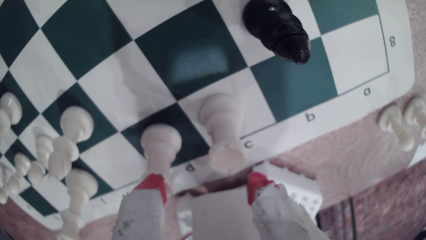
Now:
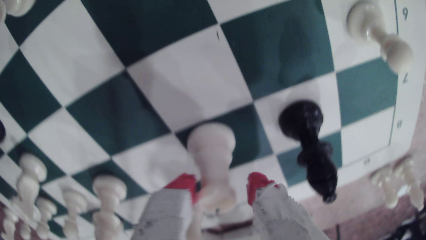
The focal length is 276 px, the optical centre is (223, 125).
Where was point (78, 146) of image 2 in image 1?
[48, 70]
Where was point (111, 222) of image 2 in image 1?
[67, 148]
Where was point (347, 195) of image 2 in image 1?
[355, 147]
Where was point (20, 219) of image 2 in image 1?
[6, 195]
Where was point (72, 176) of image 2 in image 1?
[43, 113]
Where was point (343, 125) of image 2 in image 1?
[322, 32]
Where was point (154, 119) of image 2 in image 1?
[114, 24]
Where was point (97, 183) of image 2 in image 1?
[63, 116]
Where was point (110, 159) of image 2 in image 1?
[77, 82]
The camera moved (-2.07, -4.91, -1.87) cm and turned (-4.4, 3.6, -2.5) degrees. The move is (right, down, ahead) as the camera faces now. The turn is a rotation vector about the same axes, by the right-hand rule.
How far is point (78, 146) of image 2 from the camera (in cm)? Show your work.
In image 1: (48, 70)
Lens distortion: too large to triangulate
Estimated depth ~ 11.7 cm
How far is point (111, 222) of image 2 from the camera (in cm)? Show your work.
In image 1: (67, 148)
Lens distortion: too large to triangulate
Estimated depth ~ 11.9 cm
